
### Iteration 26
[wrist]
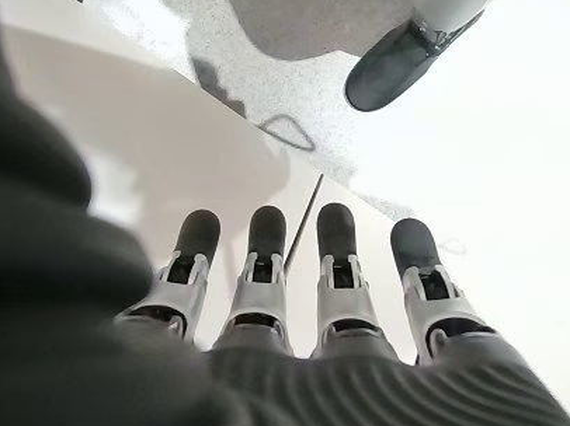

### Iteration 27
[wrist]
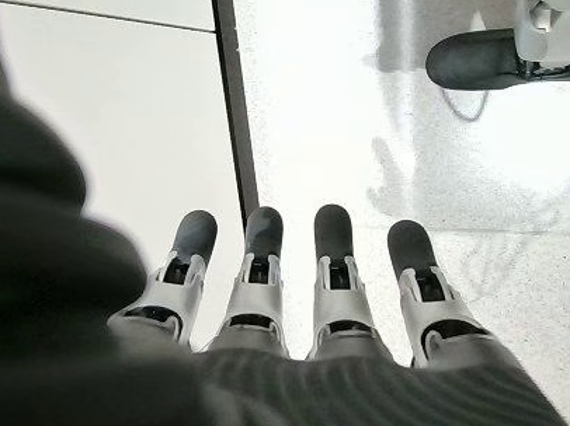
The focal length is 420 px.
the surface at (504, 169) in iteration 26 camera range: 0.50 meters.
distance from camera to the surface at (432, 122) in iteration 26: 0.50 meters.
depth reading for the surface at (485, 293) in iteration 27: 0.56 meters.
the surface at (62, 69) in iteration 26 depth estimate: 0.28 meters.
